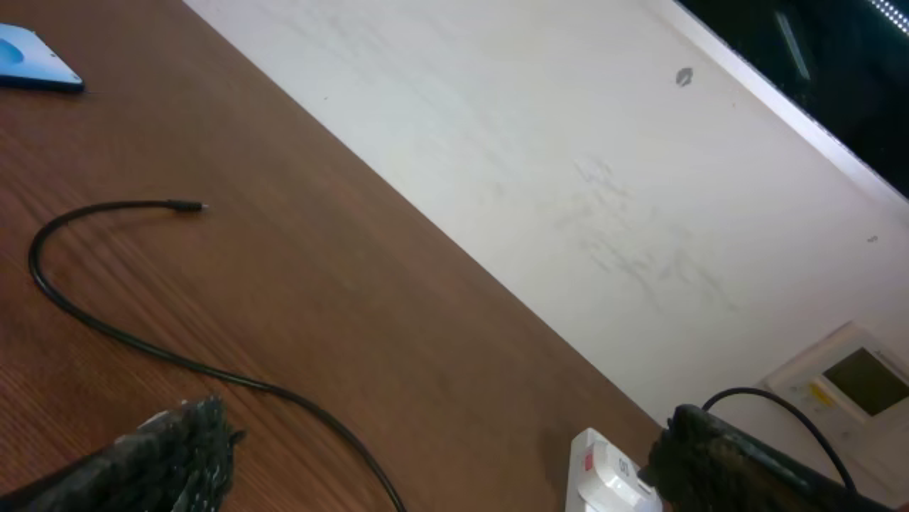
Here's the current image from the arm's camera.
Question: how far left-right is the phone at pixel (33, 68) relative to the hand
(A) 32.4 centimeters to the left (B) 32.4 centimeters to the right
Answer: (A) 32.4 centimeters to the left

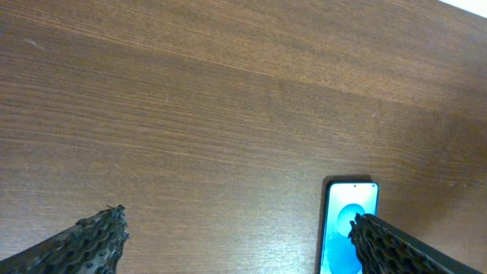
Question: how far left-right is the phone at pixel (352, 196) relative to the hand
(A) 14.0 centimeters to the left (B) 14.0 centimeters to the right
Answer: (B) 14.0 centimeters to the right

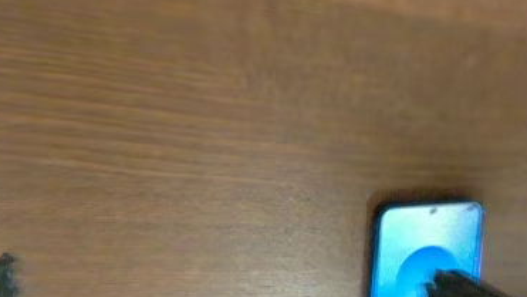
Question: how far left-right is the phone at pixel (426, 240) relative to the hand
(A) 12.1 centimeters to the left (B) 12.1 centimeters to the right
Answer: (B) 12.1 centimeters to the right

